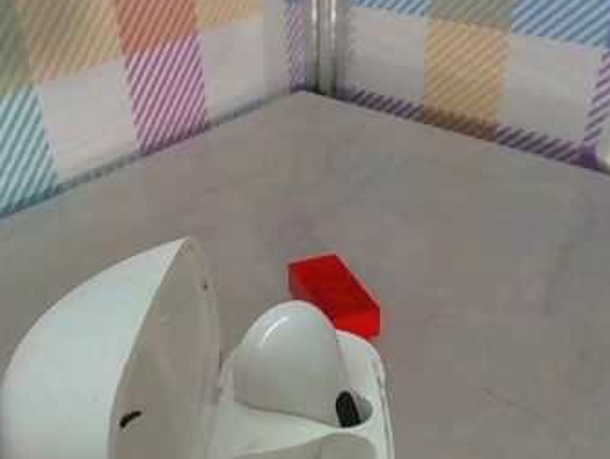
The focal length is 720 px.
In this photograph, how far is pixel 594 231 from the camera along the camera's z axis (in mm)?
513

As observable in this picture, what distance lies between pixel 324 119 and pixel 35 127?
266 mm

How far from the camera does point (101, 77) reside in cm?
60.9

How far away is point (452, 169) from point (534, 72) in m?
0.156

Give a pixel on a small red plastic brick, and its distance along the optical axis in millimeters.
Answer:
(335, 293), 408 millimeters

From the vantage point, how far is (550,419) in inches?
13.82

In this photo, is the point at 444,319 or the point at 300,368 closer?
the point at 300,368

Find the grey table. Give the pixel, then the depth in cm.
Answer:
(599, 410), 35.6 cm

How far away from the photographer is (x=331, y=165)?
0.612 metres

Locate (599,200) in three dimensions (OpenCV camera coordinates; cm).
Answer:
(22.5, -2.1, 55.3)

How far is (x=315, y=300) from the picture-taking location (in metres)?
0.402

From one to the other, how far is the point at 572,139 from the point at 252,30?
1.075 ft

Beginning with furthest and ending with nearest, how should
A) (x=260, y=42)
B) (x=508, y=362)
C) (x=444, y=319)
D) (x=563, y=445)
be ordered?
(x=260, y=42), (x=444, y=319), (x=508, y=362), (x=563, y=445)

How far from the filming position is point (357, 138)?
0.664m

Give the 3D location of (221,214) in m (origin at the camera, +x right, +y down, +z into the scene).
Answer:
(-0.062, -0.010, 0.540)

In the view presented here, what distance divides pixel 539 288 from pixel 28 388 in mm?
426

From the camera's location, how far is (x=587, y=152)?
678mm

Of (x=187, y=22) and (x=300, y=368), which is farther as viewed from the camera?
(x=187, y=22)

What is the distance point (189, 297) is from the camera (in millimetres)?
85
